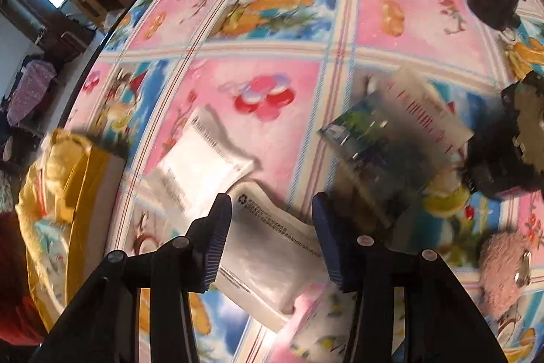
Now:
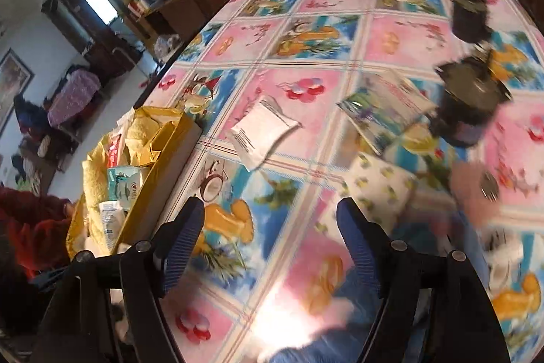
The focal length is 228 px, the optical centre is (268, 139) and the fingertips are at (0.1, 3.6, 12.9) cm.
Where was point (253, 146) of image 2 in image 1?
[188, 202]
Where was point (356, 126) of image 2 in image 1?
[351, 175]
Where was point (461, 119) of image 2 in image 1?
[520, 185]
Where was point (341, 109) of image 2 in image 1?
[325, 139]
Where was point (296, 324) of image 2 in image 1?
out of view
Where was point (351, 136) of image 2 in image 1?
[343, 193]
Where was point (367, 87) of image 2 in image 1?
[368, 98]
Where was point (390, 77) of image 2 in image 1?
[404, 80]
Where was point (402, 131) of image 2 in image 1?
[425, 184]
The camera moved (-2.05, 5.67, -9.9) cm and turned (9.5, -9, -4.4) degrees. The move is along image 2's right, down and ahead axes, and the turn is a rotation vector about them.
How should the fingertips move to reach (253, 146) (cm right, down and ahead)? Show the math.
Match in image 1: (188, 202)
Lens distortion: small
Without the rotation = (188, 202) rotated by (-9.5, 9, 4.4) degrees = (217, 236)
Disparity in y = 236 - 146 = 90 px
Pixels from centre = 236 - 139 = 97 px
Depth = (focal length * move down - pixels from centre * move ahead) / disparity = (228 * 5.67 - 97 * (-9.9)) / 90 = (1292.76 - (-960.3)) / 90 = 2253.06 / 90 = 25.0 cm
Right of the camera = (x - centre x) * depth / focal length = (253 - 268) * 25.0 / 228 = -1.6 cm
Down from the camera = (y - centre y) * depth / focal length = (146 - 139) * 25.0 / 228 = 0.8 cm
From the fingertips = (right, down, depth) - fingertips = (-1.6, 0.8, 25.0) - (0.1, 3.6, 12.9) = (-1.7, -2.8, 12.1) cm
If I closed now, would that point be between the fingertips? no
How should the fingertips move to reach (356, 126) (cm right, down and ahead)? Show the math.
Match in image 1: (351, 175)
Lens distortion: small
Without the rotation = (351, 175) rotated by (-9.5, 9, 4.4) degrees = (394, 228)
Disparity in y = 228 - 126 = 102 px
Pixels from centre = 228 - 139 = 89 px
Depth = (focal length * move down - pixels from centre * move ahead) / disparity = (228 * 5.67 - 89 * (-9.9)) / 102 = (1292.76 - (-881.1)) / 102 = 2173.86 / 102 = 21.3 cm
Right of the camera: about 8.7 cm
Down from the camera: about -1.3 cm
From the fingertips = (right, down, depth) - fingertips = (8.7, -1.3, 21.3) - (0.1, 3.6, 12.9) = (8.6, -4.9, 8.4) cm
If I closed now, would that point be between the fingertips? no
